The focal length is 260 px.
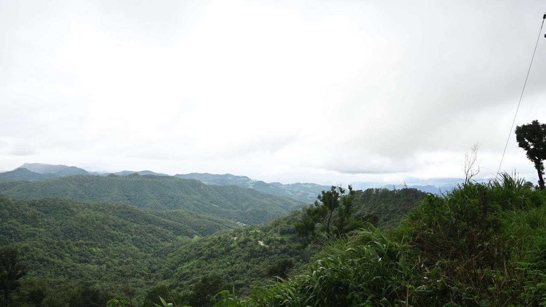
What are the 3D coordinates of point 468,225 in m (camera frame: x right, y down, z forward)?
(2.93, 1.08, 3.83)

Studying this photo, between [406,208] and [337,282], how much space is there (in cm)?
300

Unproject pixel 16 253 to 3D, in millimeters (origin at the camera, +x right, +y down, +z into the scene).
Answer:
(-21673, 8428, 21578)

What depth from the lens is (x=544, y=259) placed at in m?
2.84

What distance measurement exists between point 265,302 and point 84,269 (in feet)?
252

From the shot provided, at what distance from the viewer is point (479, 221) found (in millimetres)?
3939

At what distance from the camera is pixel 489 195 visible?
15.5 feet

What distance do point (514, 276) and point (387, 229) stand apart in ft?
6.54

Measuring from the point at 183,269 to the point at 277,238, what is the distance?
23.1 m

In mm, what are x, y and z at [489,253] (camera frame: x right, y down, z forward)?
(2673, 1233, 3143)

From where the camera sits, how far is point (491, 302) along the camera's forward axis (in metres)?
2.24

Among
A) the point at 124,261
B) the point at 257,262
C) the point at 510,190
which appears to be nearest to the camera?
the point at 510,190

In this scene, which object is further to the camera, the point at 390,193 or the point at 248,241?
the point at 248,241

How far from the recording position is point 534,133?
14.2 metres

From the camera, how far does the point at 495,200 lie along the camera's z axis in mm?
4727

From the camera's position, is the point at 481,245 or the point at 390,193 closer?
the point at 481,245

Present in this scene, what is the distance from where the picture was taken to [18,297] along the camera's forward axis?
21.9 meters

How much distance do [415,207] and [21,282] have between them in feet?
132

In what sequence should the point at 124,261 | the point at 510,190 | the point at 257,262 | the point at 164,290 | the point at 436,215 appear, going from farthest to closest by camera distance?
the point at 124,261 > the point at 257,262 > the point at 164,290 > the point at 510,190 > the point at 436,215

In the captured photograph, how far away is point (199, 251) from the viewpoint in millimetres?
65625

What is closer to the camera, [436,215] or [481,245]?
[481,245]

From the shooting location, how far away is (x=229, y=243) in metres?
62.5

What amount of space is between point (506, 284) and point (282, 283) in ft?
7.70
